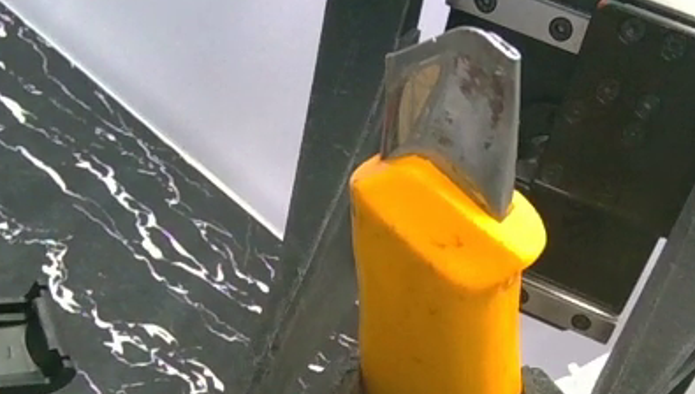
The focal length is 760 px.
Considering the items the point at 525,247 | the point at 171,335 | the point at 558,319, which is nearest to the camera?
the point at 525,247

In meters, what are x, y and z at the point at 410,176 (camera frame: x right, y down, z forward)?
(0.010, -0.003, 0.113)

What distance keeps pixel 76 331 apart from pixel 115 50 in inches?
14.62

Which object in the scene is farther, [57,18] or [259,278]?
[57,18]

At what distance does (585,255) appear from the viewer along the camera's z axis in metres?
0.205

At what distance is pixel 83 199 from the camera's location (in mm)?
662

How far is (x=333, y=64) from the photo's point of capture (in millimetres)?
189

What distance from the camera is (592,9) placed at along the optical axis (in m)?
0.186

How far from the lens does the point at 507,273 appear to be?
0.351 ft

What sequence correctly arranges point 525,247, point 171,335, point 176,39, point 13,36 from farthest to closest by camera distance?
1. point 176,39
2. point 13,36
3. point 171,335
4. point 525,247

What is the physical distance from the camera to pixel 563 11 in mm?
184

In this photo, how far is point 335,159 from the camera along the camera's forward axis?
18.6 centimetres

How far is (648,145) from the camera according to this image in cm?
18.1

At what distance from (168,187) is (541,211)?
58.4 cm

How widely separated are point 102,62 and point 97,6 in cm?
5.6

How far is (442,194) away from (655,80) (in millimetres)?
90

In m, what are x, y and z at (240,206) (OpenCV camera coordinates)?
(-0.106, 0.012, 0.798)

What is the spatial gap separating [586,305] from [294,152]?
0.633 metres

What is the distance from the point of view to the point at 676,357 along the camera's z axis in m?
0.157

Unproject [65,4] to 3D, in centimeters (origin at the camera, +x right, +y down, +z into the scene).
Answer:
(-27.8, -19.0, 83.5)

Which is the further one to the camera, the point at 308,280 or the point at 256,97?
the point at 256,97

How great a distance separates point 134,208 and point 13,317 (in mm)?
329

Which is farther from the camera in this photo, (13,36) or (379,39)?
(13,36)
